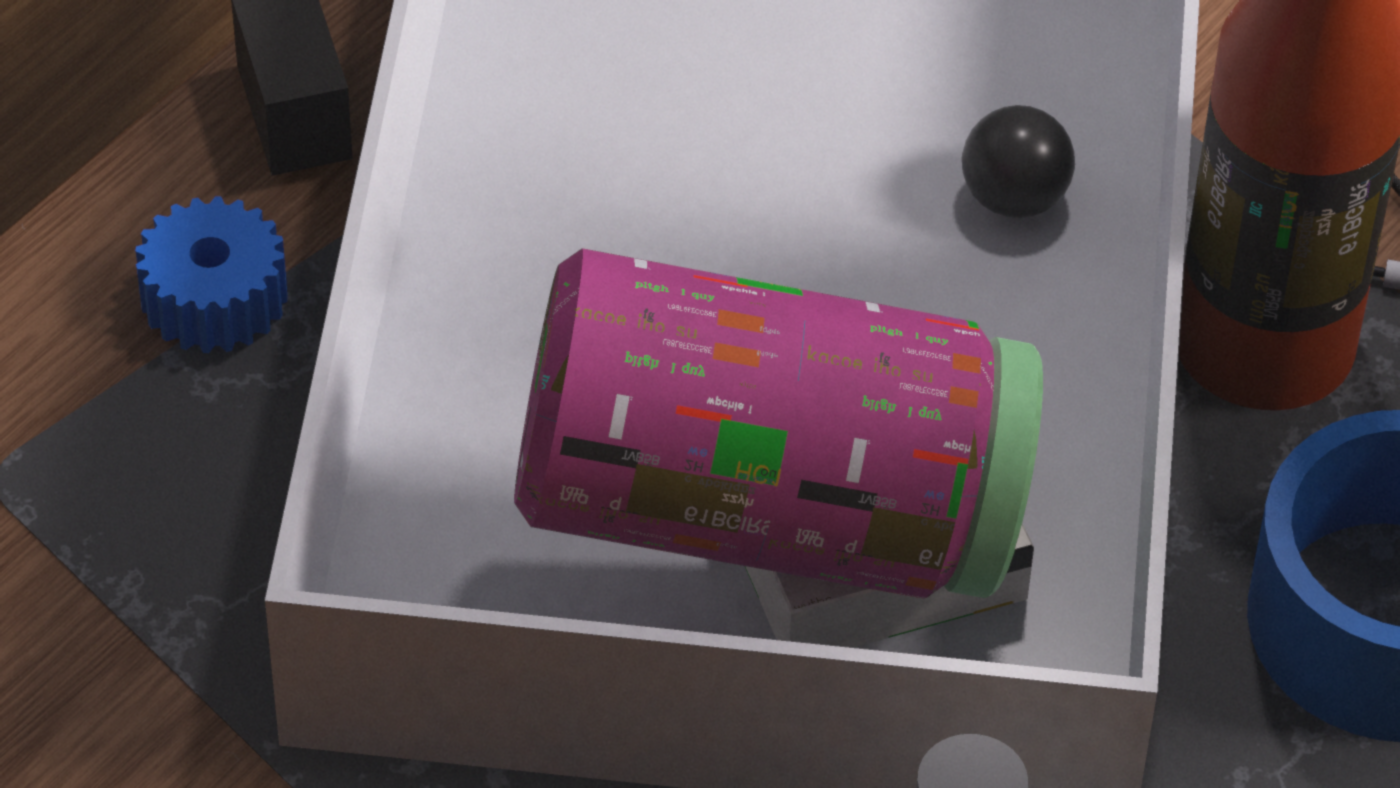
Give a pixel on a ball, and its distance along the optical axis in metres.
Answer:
[1018,161], 1.473 metres

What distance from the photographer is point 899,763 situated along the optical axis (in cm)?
133.6

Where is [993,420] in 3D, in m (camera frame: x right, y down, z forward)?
(0.086, 0.008, 1.312)

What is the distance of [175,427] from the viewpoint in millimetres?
1442

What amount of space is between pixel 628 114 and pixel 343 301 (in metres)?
0.18

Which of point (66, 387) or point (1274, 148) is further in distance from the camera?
point (66, 387)

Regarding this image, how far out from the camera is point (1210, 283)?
142.4cm

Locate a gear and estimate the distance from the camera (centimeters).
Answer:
(211, 274), 145.3 centimeters

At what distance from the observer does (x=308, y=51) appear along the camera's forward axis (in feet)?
4.92

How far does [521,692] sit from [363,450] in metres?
0.14

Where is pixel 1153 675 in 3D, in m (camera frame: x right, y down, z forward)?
(0.131, 0.081, 1.297)

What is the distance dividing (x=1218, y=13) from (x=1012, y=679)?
0.36 meters

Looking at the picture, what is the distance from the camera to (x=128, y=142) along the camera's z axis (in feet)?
4.99

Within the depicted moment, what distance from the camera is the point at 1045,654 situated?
1.39 meters

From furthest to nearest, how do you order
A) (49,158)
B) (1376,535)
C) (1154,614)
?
(49,158), (1376,535), (1154,614)

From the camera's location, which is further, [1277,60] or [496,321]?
[496,321]

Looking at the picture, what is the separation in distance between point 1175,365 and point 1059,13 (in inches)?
8.96

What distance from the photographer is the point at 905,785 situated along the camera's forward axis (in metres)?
1.34

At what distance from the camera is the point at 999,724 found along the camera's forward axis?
4.313ft
